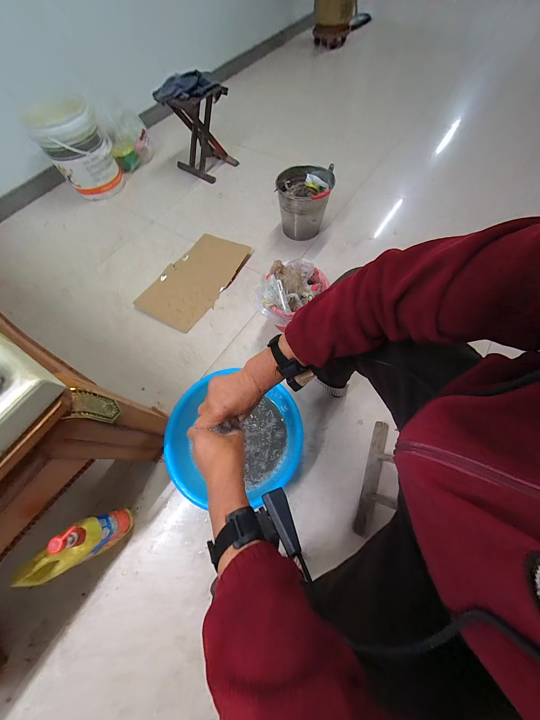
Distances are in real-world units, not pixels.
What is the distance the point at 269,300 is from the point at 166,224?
0.941 m

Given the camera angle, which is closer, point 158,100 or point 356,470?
point 356,470

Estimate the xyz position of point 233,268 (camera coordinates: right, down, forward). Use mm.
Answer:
(-164, -406, 1050)

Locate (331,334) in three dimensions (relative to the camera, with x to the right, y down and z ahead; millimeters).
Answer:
(79, -32, 304)

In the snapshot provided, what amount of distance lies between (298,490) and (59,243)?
161.6 centimetres

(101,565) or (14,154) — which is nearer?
(101,565)

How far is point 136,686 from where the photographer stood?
1.908 feet

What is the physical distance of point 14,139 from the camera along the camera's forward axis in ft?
3.686

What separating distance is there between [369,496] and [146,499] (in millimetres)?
667

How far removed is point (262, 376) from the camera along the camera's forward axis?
382 mm

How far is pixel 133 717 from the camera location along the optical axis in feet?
1.846

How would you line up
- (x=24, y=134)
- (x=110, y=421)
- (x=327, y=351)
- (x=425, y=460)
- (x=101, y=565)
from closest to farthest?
(x=425, y=460), (x=327, y=351), (x=110, y=421), (x=101, y=565), (x=24, y=134)

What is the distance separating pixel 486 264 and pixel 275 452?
659mm

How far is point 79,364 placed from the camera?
2.957ft

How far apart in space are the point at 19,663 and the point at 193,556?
0.487 m

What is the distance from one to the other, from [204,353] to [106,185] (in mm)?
1331

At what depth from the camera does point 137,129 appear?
1.458 m

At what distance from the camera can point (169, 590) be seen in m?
0.641

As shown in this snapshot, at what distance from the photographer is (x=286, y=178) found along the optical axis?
1027mm

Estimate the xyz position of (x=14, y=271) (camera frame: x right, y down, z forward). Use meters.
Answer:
(-1.268, -0.438, 1.170)

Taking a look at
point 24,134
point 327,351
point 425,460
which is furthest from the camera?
point 24,134

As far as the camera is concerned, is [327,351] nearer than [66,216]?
Yes

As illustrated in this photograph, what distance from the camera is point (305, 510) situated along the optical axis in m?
0.678
